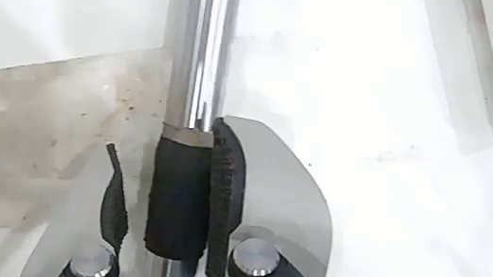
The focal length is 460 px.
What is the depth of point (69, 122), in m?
0.137
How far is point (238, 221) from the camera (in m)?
0.096
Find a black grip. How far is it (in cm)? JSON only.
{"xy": [177, 218], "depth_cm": 12.2}
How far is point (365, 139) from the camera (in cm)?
14.5
